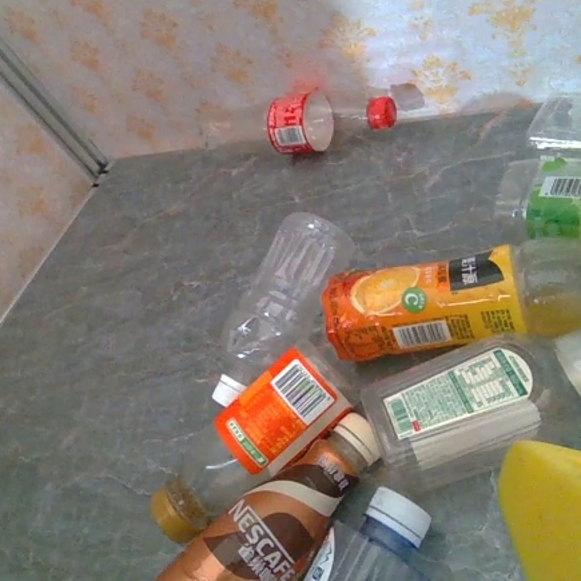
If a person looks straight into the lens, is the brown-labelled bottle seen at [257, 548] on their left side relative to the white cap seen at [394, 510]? No.
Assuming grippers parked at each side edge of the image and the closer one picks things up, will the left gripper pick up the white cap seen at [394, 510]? No.
